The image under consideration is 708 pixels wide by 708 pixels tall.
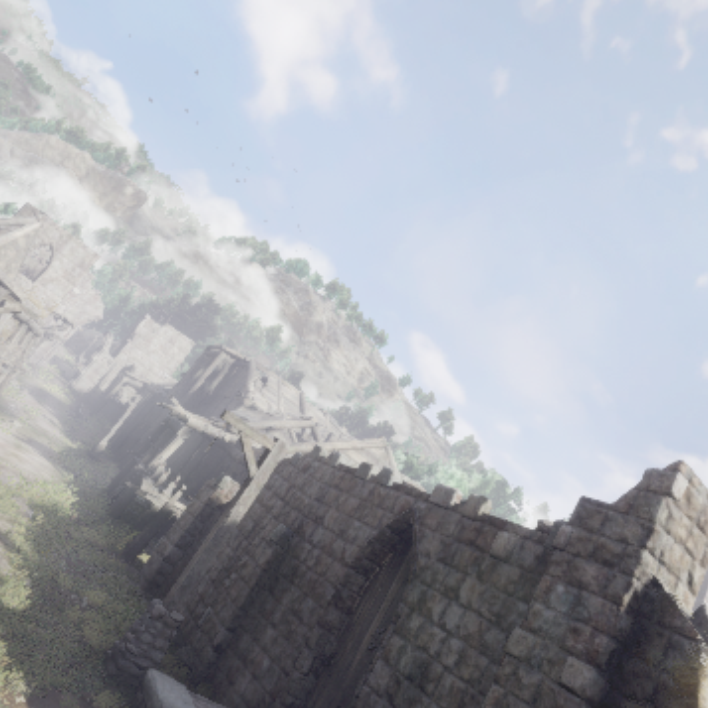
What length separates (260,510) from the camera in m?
17.3

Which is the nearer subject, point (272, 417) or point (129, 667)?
point (129, 667)

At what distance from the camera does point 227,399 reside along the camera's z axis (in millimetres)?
46648

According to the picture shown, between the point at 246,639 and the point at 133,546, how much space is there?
8.85m

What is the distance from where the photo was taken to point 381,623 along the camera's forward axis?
11.6 m

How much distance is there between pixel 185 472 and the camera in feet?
107

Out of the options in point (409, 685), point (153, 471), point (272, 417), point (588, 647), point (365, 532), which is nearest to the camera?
point (588, 647)

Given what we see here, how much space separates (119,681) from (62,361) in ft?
262

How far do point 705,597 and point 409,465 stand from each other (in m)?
17.9

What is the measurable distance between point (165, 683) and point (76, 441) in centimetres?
3994

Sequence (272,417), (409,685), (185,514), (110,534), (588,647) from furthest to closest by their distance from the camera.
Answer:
(272,417) > (110,534) > (185,514) > (409,685) > (588,647)

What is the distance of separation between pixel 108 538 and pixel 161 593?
3793mm

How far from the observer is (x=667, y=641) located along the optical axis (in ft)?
23.2

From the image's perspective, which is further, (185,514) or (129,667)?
(185,514)

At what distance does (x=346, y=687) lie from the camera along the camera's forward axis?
450 inches

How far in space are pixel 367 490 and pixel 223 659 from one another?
4523mm

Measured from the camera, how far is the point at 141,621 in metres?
12.8

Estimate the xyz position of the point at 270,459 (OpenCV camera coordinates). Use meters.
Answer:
(-1.57, 2.09, 13.51)

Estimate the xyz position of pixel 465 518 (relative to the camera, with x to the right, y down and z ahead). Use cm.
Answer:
(196, 275, 1089)

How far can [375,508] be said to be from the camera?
518 inches

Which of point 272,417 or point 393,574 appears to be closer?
point 393,574

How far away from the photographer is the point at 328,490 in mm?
15107

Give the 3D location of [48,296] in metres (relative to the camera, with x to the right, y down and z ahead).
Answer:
(-21.57, -4.39, 48.84)
